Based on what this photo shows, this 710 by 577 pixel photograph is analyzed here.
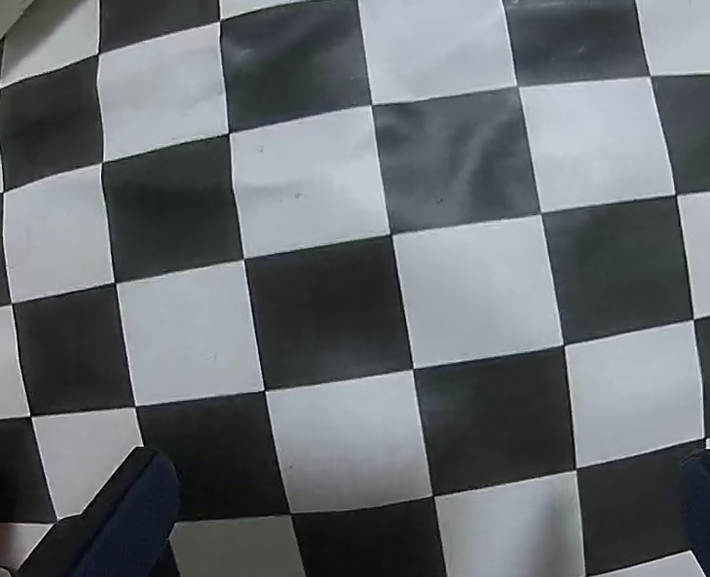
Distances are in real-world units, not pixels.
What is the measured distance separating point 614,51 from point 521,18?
0.03 metres

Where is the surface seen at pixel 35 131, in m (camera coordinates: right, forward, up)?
(-0.116, 0.189, 0.055)

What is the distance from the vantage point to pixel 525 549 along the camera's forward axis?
6.85 inches

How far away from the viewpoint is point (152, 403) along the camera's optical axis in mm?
185

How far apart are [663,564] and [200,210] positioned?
0.633ft

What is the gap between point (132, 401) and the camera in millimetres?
186

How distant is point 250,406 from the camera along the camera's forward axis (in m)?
0.18

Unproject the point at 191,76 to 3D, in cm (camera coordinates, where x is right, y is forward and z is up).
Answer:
(-5.5, 18.3, 6.8)

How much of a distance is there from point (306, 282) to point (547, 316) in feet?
0.24

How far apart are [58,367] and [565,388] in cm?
16.7

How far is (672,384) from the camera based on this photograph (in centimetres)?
16.9

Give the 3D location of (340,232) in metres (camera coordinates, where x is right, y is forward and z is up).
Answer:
(-0.004, 0.179, 0.017)

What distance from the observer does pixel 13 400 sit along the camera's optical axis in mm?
191

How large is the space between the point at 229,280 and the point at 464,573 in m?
0.12

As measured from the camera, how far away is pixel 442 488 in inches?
6.95

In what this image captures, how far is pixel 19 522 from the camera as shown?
19.1 cm

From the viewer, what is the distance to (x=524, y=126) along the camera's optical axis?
173mm

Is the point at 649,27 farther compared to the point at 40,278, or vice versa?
the point at 40,278

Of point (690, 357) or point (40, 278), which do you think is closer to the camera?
point (690, 357)

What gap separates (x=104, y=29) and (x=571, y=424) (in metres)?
0.20
